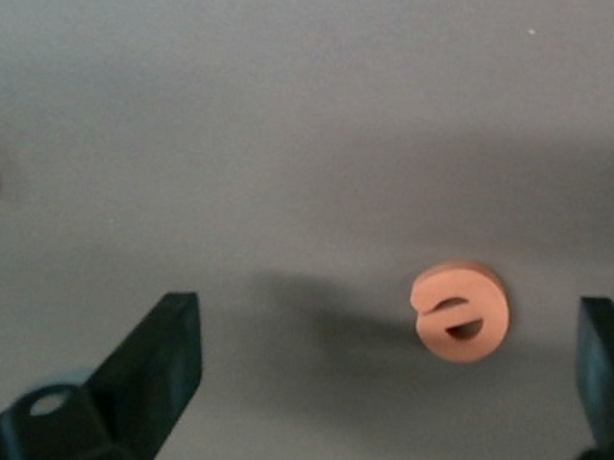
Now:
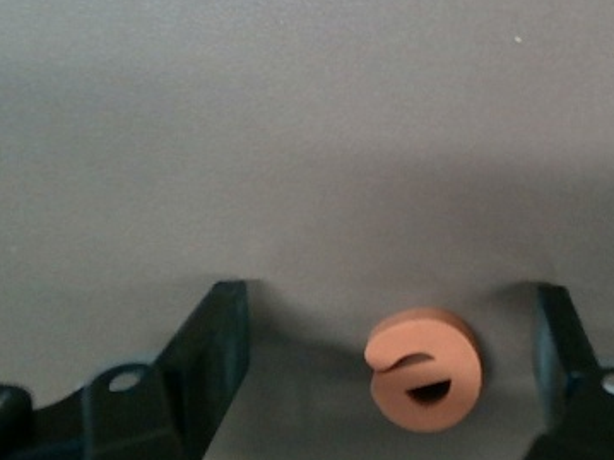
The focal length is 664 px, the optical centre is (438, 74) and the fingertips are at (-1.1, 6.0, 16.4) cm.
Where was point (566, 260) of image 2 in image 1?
[577, 219]
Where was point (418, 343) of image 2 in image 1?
[455, 290]
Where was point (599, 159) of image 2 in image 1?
[603, 132]
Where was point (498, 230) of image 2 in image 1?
[519, 194]
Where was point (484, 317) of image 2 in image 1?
[510, 267]
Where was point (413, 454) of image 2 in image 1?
[452, 381]
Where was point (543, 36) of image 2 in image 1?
[552, 28]
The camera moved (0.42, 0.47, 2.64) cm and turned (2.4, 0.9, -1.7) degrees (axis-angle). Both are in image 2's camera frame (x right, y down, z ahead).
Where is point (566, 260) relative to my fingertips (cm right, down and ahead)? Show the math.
In image 1: (577, 219)
Lens distortion: small
With the camera's turn undone = (577, 219) rotated by (-2.4, -0.9, 1.7) degrees = (563, 252)
Disparity in y = 252 − 260 = -8 px, too small to triangulate
Estimated depth ≈ 15.2 cm
Right of the camera = (x − centre x) × depth ÷ focal length = (566 − 438) × 15.2 ÷ 664 = 2.9 cm
Down from the camera = (y − centre y) × depth ÷ focal length = (260 − 74) × 15.2 ÷ 664 = 4.3 cm
From the fingertips = (right, down, depth) − fingertips = (2.9, 4.3, 15.2) − (-1.1, 6.0, 16.4) = (4.0, -1.7, -1.2) cm
Would closing now pinch that exact spot? maybe
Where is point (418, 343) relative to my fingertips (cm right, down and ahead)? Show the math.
In image 1: (455, 290)
Lens distortion: small
With the camera's turn undone = (455, 290) rotated by (-2.4, -0.9, 1.7) degrees = (438, 321)
Disparity in y = 321 − 343 = -22 px
Pixels from centre = 321 − 74 = 247 px
Depth = (focal length × move down − pixels from centre × move ahead) ÷ disparity = (664 × 0.47 − 247 × 2.64) ÷ (-22) = (312.08 − 652.08) ÷ (-22) = -340 ÷ (-22) = 15.5 cm
Right of the camera = (x − centre x) × depth ÷ focal length = (418 − 438) × 15.5 ÷ 664 = -0.5 cm
Down from the camera = (y − centre y) × depth ÷ focal length = (343 − 74) × 15.5 ÷ 664 = 6.3 cm
From the fingertips = (right, down, depth) − fingertips = (-0.5, 6.3, 15.5) − (-1.1, 6.0, 16.4) = (0.6, 0.3, -0.9) cm
Would closing now pinch that exact spot? yes
